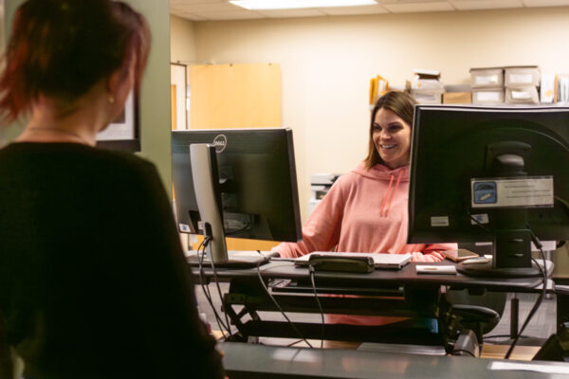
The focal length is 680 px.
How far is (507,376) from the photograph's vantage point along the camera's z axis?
1.49 m

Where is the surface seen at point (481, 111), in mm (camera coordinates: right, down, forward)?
(538, -214, 1848)

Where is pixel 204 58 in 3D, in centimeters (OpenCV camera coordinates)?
(-86, -142, 729)

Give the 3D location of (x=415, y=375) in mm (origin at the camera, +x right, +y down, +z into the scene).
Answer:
(293, 415, 1506)

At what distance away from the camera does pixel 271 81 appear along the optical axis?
689 cm

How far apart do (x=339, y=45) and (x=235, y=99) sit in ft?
3.93

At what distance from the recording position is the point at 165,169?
1461 mm

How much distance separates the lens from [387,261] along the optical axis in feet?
6.31

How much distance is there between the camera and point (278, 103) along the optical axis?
6922 mm

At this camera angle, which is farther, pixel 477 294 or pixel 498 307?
pixel 498 307

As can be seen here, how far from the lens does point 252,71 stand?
22.7 ft

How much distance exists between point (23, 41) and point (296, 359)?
1074 millimetres

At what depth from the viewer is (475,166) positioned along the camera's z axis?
1.86 meters

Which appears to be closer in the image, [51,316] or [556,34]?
[51,316]

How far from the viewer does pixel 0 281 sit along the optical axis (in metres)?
0.84

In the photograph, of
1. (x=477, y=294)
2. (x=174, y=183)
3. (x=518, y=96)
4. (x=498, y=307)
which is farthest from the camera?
(x=518, y=96)

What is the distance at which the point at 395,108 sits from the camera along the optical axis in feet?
8.48

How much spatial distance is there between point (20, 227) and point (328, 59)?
6299 millimetres

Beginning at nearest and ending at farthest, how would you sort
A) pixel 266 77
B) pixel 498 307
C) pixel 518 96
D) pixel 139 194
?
pixel 139 194 < pixel 498 307 < pixel 518 96 < pixel 266 77

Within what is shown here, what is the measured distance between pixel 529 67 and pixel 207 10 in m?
3.06

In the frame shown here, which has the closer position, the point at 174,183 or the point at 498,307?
the point at 174,183

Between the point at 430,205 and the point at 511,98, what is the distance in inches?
171

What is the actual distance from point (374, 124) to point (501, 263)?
942mm
